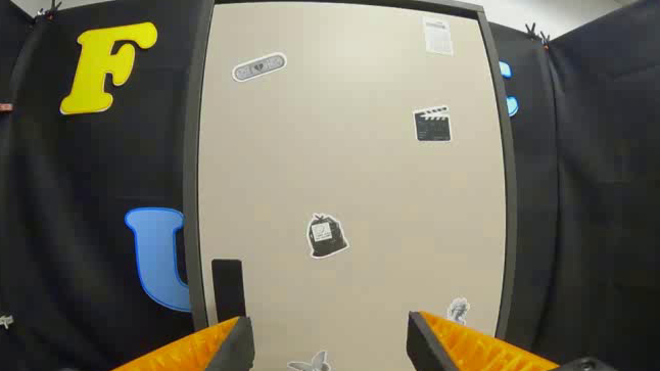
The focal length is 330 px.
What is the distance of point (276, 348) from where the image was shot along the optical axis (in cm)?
31.8

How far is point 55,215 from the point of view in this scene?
64.2 cm

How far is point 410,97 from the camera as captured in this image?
359 mm

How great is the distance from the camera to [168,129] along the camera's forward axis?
726 mm

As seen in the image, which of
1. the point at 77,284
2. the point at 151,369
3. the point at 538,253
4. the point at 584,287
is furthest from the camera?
the point at 538,253

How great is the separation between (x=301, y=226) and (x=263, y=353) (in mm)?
168

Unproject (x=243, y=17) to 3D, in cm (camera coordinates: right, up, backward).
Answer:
(-10.3, 22.9, -34.5)

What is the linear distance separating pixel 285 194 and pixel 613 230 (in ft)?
3.445

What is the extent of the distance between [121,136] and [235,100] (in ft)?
1.808

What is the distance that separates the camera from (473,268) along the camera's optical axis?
354 mm

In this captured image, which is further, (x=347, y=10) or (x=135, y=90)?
(x=135, y=90)

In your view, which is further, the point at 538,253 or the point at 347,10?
the point at 538,253

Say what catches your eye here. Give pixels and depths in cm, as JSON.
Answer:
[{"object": "butterfly", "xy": [312, 367], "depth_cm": 32.1}]

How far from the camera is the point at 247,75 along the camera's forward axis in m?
0.339

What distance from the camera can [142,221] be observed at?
2.330ft

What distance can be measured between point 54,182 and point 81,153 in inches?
4.69

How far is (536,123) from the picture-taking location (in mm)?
1025

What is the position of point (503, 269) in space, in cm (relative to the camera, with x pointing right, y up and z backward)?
(21.1, -11.9, -35.9)
